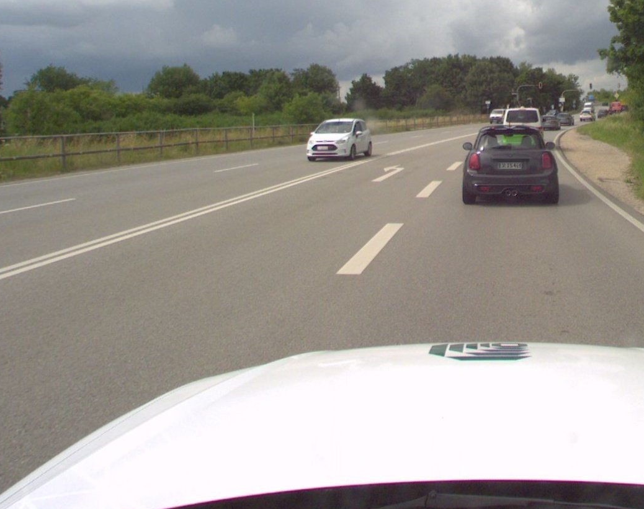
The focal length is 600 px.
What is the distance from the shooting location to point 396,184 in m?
14.2

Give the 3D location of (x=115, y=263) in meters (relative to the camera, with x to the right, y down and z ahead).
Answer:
(-2.14, 0.02, 7.52)

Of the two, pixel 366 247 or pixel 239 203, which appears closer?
pixel 366 247

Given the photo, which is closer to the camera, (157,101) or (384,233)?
(384,233)

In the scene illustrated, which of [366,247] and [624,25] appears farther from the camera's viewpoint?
[624,25]

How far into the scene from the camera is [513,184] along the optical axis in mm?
9653

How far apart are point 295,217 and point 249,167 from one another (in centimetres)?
1131

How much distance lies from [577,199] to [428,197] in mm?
2850

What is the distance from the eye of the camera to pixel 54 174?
1991 centimetres

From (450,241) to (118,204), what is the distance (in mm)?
7553

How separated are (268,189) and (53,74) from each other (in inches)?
2531

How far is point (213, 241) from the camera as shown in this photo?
8.45 m

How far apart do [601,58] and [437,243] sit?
69.2 ft

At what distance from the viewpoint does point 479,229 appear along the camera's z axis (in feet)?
27.0

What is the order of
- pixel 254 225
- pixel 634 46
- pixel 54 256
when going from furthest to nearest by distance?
pixel 634 46 → pixel 254 225 → pixel 54 256

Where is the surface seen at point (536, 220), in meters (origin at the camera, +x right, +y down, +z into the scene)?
(3.18, -0.42, 8.64)

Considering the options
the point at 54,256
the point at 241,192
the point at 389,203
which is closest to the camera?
the point at 54,256

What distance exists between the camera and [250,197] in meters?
12.9

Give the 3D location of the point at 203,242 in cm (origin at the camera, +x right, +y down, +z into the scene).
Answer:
(-141, -20, 840)

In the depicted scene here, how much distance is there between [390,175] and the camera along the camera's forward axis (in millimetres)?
16417

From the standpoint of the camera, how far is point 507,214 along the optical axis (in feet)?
30.4

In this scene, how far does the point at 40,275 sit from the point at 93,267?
1.57ft

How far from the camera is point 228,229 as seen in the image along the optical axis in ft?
30.5
